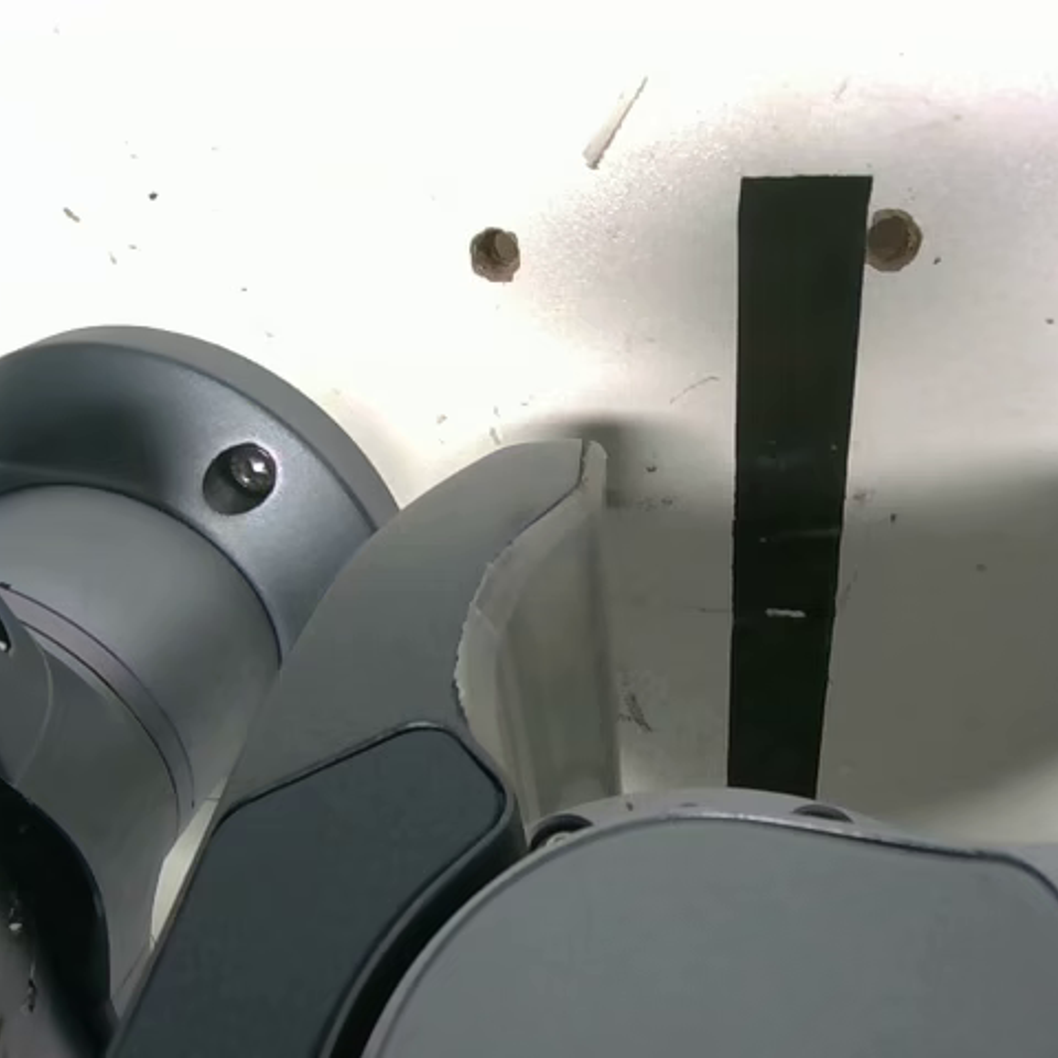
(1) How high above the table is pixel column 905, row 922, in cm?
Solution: approx. 10.8cm
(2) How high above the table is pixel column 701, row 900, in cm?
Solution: approx. 10.8cm
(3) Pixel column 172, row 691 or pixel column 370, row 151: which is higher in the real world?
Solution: pixel column 172, row 691
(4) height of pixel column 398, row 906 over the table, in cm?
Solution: approx. 10.7cm
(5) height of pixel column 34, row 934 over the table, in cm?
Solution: approx. 8.4cm
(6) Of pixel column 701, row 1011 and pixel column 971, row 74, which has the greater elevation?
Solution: pixel column 701, row 1011
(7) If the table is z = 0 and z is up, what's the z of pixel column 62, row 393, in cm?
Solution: approx. 1.6cm
